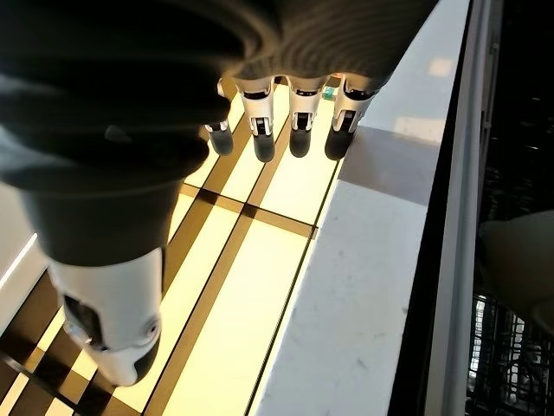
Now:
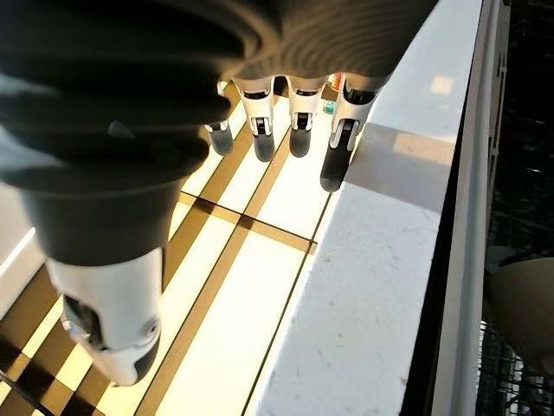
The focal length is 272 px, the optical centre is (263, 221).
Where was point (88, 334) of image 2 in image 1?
on the gripper
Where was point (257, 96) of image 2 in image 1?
on the gripper
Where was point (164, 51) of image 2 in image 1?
on the gripper
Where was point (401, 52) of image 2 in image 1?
on the gripper
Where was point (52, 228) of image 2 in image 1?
on the gripper
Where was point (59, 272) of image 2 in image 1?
on the gripper
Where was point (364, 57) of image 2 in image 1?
on the gripper
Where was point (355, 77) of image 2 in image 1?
on the gripper
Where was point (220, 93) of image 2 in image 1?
on the gripper
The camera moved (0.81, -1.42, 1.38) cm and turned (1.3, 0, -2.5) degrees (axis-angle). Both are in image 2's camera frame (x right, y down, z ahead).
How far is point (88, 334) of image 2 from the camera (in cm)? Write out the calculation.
In image 1: it moves with the camera, so can't triangulate
Depth ≈ 7.8 cm
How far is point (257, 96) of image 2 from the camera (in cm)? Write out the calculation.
In image 1: it moves with the camera, so can't triangulate
Depth ≈ 12.7 cm
